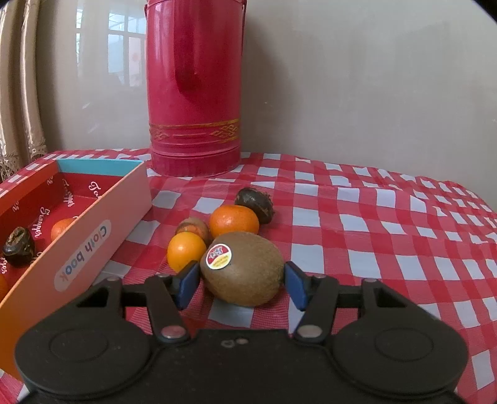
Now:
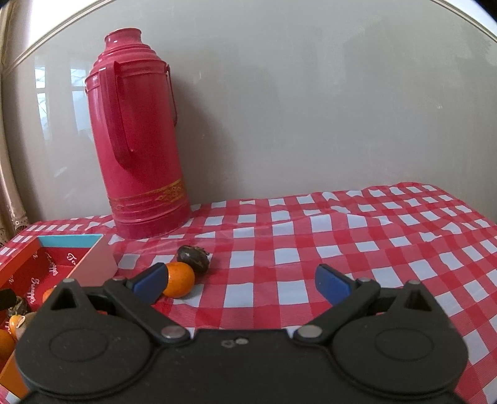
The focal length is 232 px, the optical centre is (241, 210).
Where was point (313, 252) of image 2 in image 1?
[379, 225]
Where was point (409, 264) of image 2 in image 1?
[463, 261]
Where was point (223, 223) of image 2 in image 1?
[279, 176]
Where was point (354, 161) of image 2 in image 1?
[411, 146]
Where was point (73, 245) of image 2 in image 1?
[99, 172]
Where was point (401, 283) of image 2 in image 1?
[457, 278]
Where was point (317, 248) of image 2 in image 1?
[382, 222]
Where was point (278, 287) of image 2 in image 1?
[349, 256]
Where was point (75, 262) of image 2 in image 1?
[98, 193]
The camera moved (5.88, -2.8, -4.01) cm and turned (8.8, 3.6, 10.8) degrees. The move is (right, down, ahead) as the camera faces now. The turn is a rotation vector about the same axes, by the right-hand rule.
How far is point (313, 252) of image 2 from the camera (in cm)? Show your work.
Same point in image 1: (379, 225)
Lens distortion: too large to triangulate
Depth by eye ~ 28.5 cm
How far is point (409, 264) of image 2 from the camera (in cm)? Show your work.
Same point in image 1: (463, 261)
Lens distortion: too large to triangulate
Depth by eye ~ 22.6 cm
